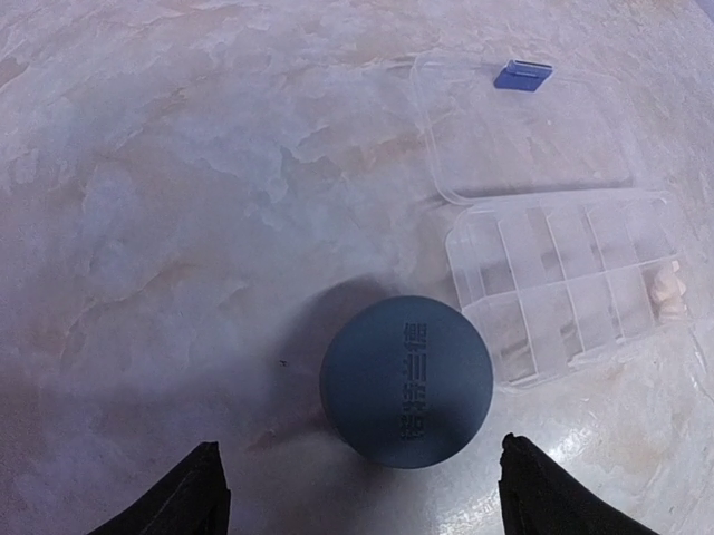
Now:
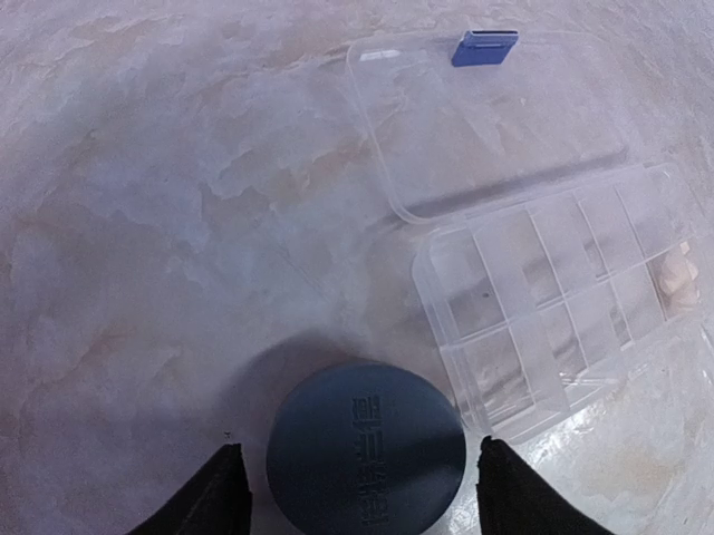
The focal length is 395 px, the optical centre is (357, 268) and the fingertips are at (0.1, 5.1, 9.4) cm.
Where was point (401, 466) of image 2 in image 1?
[439, 389]
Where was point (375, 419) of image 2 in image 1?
[421, 343]
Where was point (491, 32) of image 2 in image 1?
[530, 64]
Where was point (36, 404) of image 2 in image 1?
[90, 322]
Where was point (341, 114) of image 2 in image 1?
[404, 110]
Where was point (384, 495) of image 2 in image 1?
[422, 413]
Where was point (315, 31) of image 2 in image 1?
[384, 40]
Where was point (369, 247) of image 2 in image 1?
[420, 218]
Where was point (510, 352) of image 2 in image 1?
[520, 323]
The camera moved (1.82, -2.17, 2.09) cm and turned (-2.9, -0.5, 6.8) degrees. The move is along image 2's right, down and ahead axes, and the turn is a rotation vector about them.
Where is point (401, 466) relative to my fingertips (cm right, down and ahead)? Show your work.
Same point in image 1: (439, 389)
Lens distortion: too large to triangulate
Depth ~ 8.9 cm
Right of the camera ~ 1.1 cm
Down from the camera ~ 4.9 cm
Offset = (right, down, depth) - fingertips = (1.1, 4.9, 8.9) - (0.1, 5.1, 9.4) = (1.0, -0.2, -0.5) cm
If I closed now, would that point be between the fingertips? yes
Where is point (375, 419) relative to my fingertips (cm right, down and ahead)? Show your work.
Same point in image 1: (421, 343)
Lens distortion: small
Without the rotation = (421, 343) rotated by (2.9, 0.5, -6.8) degrees = (431, 314)
Parallax in y = 314 - 419 = -105 px
Pixels from centre = 314 - 268 = 46 px
Depth = (focal length * move down - pixels from centre * move ahead) / parallax = (395 * (-2.17) - 46 * 2.09) / (-105) = (-857.15 - 96.14) / (-105) = -953.29 / (-105) = 9.1 cm
Right of the camera ~ 0.4 cm
Down from the camera ~ 3.7 cm
Offset = (right, down, depth) - fingertips = (0.4, 3.7, 9.1) - (0.1, 5.1, 9.4) = (0.3, -1.4, -0.3) cm
If I closed now, would that point be between the fingertips? maybe
